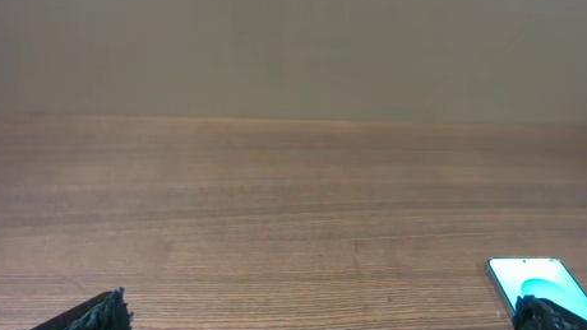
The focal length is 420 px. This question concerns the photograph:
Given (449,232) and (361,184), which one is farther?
(361,184)

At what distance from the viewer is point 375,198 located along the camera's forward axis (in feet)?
1.481

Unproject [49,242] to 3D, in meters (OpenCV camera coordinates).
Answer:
(-0.215, 0.069, 0.383)

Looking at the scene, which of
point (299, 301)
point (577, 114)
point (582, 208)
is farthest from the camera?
point (577, 114)

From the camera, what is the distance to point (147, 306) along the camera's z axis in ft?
1.047

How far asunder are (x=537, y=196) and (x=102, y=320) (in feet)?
1.621

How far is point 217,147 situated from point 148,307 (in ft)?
0.878

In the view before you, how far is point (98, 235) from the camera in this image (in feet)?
1.291

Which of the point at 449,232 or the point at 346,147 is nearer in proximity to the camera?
the point at 449,232

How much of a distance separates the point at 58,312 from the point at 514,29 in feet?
2.067

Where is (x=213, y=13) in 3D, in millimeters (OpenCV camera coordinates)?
(-104, -200, 558)

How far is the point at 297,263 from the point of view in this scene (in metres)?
0.361

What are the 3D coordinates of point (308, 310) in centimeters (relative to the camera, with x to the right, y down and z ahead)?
(1.2, 11.1, 31.5)

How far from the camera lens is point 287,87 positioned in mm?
611

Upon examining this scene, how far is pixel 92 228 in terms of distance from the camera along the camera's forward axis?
40.1 cm

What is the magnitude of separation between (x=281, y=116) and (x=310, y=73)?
0.265 feet

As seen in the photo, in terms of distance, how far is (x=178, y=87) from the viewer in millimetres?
610

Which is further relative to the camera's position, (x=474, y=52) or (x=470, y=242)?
(x=474, y=52)

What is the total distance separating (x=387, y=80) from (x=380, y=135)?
8.5cm

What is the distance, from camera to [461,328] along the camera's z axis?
0.299 meters

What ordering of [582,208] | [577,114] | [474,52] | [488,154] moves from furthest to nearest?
[577,114]
[474,52]
[488,154]
[582,208]

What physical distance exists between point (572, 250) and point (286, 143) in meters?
0.355

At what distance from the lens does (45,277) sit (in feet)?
1.137
